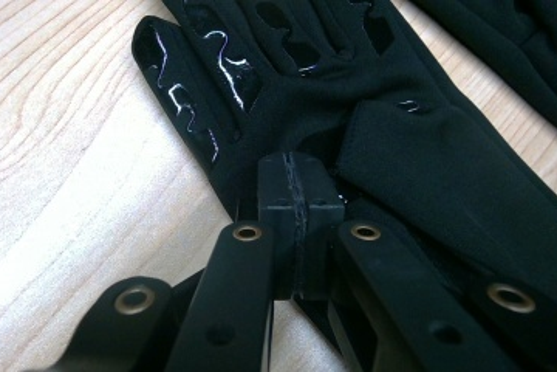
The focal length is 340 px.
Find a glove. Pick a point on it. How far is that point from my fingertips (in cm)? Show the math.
Where the fingertips would meet: at (293, 205), depth ≈ 11.2 cm
Glove: at (311, 76), depth ≈ 12.1 cm
Forward = object depth − fingertip depth = 12.1 − 11.2 = 0.9 cm
Right of the fingertips ≈ 0.7 cm
Down from the fingertips ≈ -4.6 cm
Total distance = √(forward² + right² + down²) = √(0.9² + 0.7² + (-4.6)²) = 4.7 cm
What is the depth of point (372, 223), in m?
0.08
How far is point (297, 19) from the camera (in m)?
0.13
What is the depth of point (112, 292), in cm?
6.2
